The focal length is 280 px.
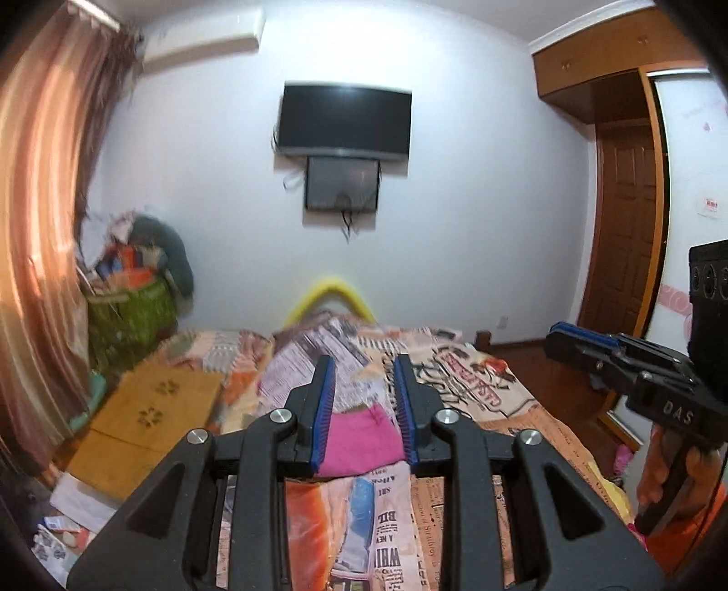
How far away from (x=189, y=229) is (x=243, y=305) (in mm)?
588

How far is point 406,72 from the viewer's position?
1322 millimetres

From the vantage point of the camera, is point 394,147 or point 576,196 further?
point 576,196

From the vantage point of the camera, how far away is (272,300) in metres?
1.620

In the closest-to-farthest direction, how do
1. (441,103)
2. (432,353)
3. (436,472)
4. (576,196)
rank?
(436,472), (432,353), (441,103), (576,196)

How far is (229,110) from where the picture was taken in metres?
1.243

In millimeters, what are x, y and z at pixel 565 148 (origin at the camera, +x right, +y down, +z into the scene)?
(1632, -1179, 1608)

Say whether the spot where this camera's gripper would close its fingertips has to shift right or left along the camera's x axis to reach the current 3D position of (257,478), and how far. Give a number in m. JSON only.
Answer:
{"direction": "left", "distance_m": 0.024}

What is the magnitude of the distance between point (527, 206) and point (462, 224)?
0.579m

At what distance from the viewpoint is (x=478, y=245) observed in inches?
67.93

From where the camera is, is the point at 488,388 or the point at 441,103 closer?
the point at 488,388

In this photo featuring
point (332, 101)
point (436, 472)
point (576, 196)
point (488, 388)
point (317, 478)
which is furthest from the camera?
point (576, 196)

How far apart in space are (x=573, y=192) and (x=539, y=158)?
472 mm

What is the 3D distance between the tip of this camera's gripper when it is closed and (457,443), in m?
0.071

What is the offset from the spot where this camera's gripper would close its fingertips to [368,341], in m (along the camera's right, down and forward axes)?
(0.011, 0.116, 0.733)

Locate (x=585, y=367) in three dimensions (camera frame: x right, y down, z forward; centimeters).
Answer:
(12.6, 4.3, 11.9)

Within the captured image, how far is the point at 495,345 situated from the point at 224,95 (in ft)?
8.498

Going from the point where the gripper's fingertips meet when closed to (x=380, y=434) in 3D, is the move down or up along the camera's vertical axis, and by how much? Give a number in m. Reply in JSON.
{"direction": "down", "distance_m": 0.255}

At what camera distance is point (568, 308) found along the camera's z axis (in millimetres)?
2059

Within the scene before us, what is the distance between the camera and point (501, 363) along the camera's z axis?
81.4cm

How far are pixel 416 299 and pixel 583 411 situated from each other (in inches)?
54.32

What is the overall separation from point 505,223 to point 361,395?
1585mm

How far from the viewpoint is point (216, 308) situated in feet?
5.161

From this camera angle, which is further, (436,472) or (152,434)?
(152,434)

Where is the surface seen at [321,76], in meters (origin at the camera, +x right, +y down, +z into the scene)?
(-0.262, -1.280, 1.268)

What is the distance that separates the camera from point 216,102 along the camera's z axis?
1.209m

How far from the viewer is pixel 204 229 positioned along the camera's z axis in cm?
142.9
